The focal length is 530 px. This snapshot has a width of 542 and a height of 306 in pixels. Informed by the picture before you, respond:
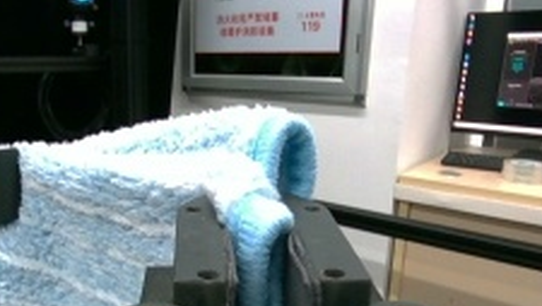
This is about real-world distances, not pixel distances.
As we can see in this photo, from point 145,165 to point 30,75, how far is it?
1.435 meters

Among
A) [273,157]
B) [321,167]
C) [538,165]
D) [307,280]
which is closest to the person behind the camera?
[307,280]

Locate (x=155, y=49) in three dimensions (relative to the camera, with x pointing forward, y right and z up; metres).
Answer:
(1.489, -0.331, 0.293)

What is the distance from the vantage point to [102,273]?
0.503 feet

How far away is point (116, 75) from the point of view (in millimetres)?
1485

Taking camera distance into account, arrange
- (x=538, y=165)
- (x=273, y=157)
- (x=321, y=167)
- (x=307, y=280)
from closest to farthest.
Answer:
(x=307, y=280) < (x=273, y=157) < (x=538, y=165) < (x=321, y=167)

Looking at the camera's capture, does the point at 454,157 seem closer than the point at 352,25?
No

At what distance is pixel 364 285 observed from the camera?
76 millimetres

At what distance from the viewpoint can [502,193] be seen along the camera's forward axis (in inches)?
51.61

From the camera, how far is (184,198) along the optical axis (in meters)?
0.115

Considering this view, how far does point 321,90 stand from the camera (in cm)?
148.3

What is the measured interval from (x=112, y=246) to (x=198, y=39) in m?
1.600

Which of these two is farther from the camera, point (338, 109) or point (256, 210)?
point (338, 109)

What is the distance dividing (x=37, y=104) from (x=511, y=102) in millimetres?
1383

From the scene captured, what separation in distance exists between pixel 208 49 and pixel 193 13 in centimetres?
12.5

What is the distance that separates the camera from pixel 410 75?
1412 millimetres

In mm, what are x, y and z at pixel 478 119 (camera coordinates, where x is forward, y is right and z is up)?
(1721, 629, 98)

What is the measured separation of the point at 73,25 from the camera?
1438 millimetres

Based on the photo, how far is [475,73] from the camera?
171.1cm

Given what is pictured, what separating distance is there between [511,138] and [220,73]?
3.099ft

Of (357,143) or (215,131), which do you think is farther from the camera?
(357,143)

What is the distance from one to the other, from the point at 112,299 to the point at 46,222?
0.034m

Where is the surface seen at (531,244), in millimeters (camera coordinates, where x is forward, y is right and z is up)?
(1000, 466, -169)
